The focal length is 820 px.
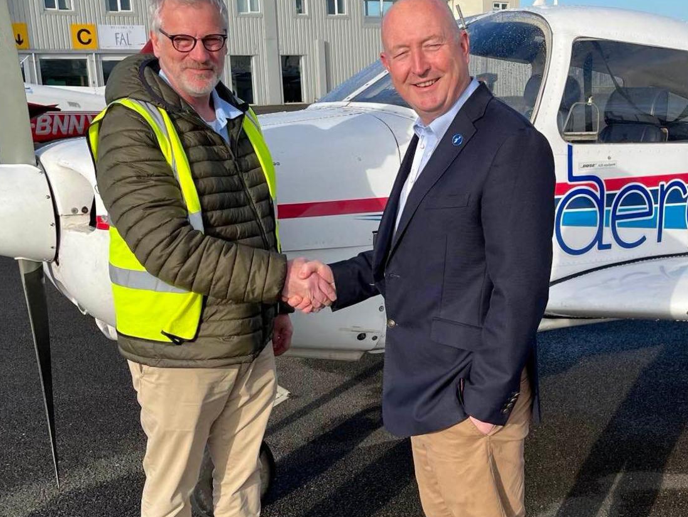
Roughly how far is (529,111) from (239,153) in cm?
176

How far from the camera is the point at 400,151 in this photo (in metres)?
3.47

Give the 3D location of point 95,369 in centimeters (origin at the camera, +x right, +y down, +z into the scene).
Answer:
(-155, 70, 547)

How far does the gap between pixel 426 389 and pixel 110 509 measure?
2.16m

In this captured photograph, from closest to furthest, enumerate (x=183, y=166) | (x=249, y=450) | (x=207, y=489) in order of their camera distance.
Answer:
(x=183, y=166) < (x=249, y=450) < (x=207, y=489)

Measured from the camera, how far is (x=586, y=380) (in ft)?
15.8

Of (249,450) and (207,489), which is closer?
(249,450)

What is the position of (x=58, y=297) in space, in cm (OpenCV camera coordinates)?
(-245, 33, 756)

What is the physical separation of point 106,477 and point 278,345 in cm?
148

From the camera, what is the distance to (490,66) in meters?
3.99

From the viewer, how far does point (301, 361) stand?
18.1ft

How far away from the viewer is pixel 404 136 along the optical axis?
11.6 feet

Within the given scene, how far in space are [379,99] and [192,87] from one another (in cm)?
167

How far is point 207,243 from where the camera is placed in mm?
2247

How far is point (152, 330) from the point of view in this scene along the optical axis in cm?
238

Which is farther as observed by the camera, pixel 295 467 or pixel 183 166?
pixel 295 467

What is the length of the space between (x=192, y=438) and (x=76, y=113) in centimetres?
1601

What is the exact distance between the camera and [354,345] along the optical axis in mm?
3478

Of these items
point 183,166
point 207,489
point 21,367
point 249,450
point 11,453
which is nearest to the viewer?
point 183,166

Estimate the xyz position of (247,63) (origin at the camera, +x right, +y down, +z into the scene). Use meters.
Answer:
(-4.17, -8.61, 36.92)

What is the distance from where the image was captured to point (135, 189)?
225 cm

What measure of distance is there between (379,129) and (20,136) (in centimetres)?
137
